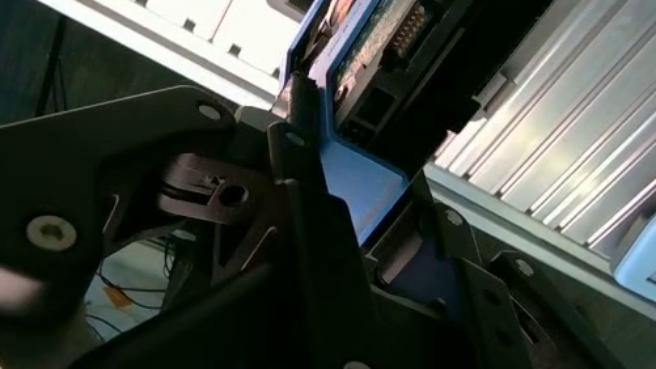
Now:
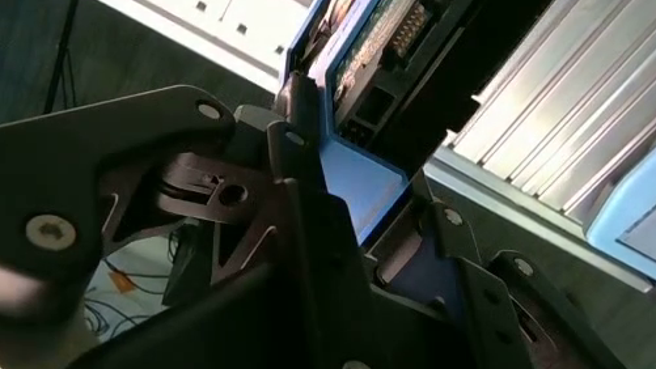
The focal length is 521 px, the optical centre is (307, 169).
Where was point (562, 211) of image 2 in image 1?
[586, 245]
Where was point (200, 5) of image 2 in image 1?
[189, 24]
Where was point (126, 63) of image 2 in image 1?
[120, 72]
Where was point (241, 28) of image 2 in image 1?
[234, 49]
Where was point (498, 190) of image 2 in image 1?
[517, 222]
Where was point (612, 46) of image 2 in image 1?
[646, 69]
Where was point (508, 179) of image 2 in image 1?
[528, 212]
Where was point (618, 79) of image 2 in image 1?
[652, 104]
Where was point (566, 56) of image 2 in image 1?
[595, 80]
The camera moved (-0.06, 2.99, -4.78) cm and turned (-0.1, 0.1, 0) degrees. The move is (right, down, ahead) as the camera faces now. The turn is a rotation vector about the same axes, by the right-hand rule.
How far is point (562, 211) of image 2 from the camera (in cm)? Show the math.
Match in image 1: (586, 245)
Lens distortion: small
With the camera's turn undone = (586, 245) rotated by (0.1, -0.1, 0) degrees = (585, 244)
Parallax in y = 244 − 211 = 33 px
Pixels from centre = 244 − 169 = 75 px
Depth = (focal length × move down − pixels from centre × move ahead) ÷ parallax = (521 × 2.99 − 75 × (-4.78)) ÷ 33 = (1557.79 − (-358.5)) ÷ 33 = 1916.29 ÷ 33 = 58.1 cm
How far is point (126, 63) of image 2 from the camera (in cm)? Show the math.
Match in image 1: (120, 72)
Lens distortion: small
With the camera's turn undone = (120, 72) rotated by (0.1, -0.1, 0) degrees = (119, 71)
Parallax in y = 71 − 63 = 8 px, too small to triangulate
Estimated depth ≈ 130.8 cm
